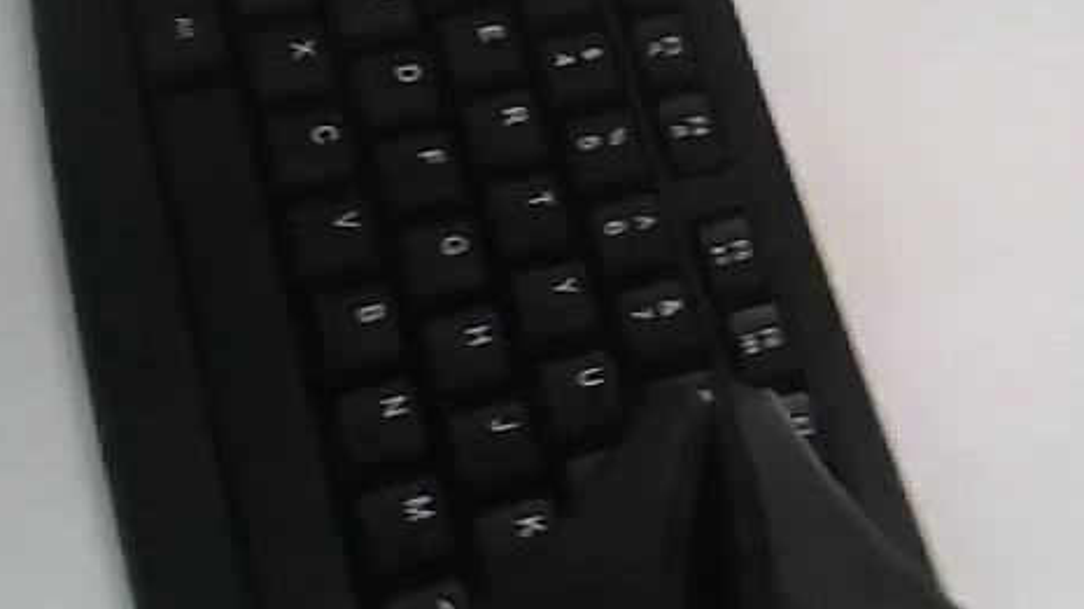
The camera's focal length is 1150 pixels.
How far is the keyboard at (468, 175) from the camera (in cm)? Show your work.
Real span ≈ 14.5 cm
Edges: (75, 302), (759, 82)
Span in the image = √((759 - 75)² + (302 - 82)²) = 719 px
Distance = focal length · real span / span in the image = 1150 · 14.5 / 719 = 23.2 cm
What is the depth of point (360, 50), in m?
0.24
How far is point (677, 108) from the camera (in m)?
0.25
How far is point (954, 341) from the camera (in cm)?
26.5
